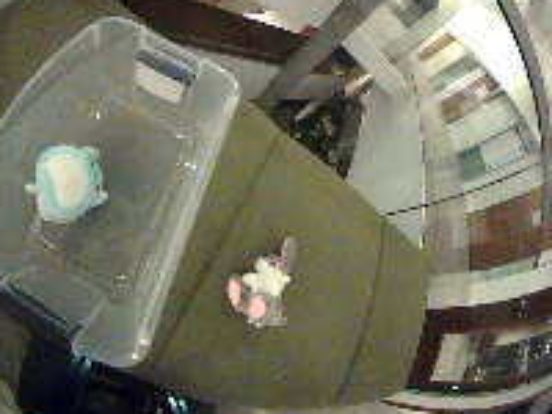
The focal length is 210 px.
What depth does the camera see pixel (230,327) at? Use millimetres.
Somewhere near 427 mm.
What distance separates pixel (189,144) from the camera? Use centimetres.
It's roughly 44.0 cm from the lens.
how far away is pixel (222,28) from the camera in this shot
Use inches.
Looks like 125.0 in.
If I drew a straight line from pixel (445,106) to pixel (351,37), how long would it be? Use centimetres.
Around 250.3 cm, point to point.
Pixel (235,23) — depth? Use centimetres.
Roughly 329.8 cm.
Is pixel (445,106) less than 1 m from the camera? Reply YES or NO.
NO
